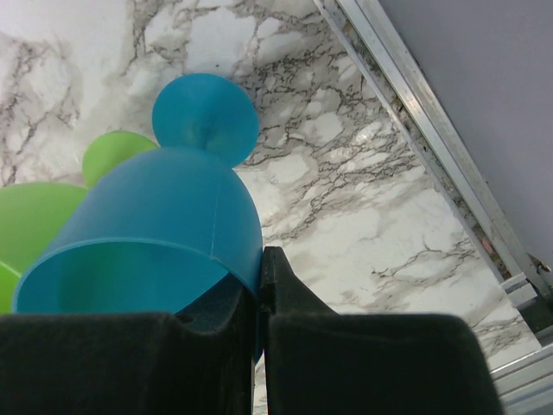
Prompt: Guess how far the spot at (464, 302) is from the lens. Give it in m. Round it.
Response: 0.34 m.

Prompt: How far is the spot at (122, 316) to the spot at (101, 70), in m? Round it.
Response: 0.26 m.

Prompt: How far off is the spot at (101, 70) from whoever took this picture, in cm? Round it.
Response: 24 cm.

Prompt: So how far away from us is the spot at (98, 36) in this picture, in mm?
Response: 233 mm.

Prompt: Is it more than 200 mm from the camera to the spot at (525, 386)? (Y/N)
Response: Y.

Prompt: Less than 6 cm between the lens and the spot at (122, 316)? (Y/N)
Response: Y.

